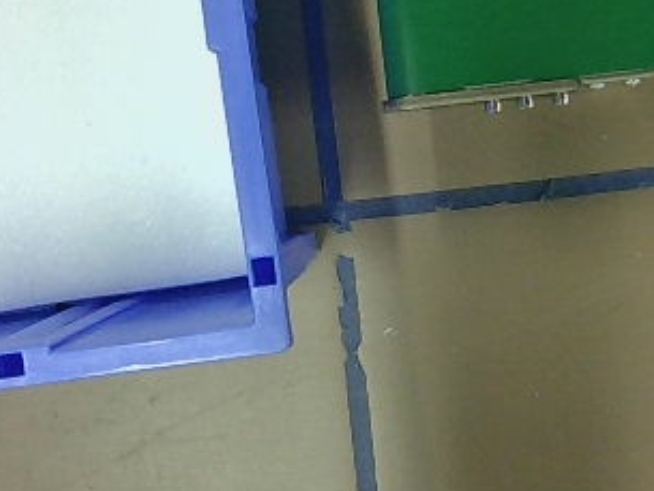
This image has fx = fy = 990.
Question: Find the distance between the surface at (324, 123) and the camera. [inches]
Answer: 19.0 in

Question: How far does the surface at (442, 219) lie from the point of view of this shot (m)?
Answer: 0.482 m

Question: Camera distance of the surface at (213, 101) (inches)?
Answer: 18.0 in

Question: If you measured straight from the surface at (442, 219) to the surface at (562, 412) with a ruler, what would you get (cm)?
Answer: 11.1 cm

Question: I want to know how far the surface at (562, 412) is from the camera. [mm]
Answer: 484 mm

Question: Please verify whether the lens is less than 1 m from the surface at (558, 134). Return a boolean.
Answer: true

